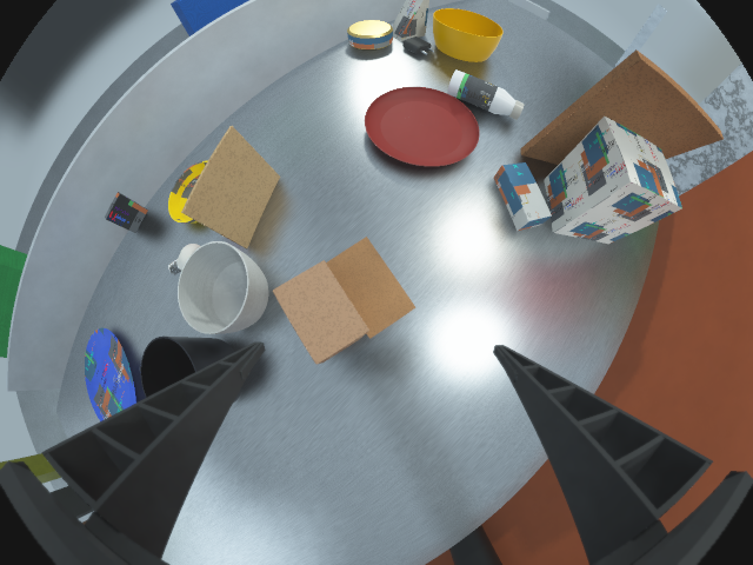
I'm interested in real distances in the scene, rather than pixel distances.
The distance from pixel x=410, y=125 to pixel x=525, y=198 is 17.8cm.
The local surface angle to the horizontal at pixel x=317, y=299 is 12 degrees.
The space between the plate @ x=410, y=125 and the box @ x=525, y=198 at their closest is 4.0cm.
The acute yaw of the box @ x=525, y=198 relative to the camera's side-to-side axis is 74 degrees.
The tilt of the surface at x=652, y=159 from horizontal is 0 degrees.
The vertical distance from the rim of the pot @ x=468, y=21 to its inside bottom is 6.2cm.
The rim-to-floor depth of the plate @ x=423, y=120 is 1.3cm.
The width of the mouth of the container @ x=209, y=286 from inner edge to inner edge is 8.9cm.
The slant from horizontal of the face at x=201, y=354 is 89 degrees.
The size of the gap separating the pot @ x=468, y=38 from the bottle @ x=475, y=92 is 8.9cm.
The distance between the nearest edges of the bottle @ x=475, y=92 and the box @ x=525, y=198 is 9.6cm.
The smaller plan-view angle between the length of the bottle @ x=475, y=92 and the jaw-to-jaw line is 25 degrees.
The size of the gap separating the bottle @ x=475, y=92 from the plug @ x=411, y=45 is 9.1cm.
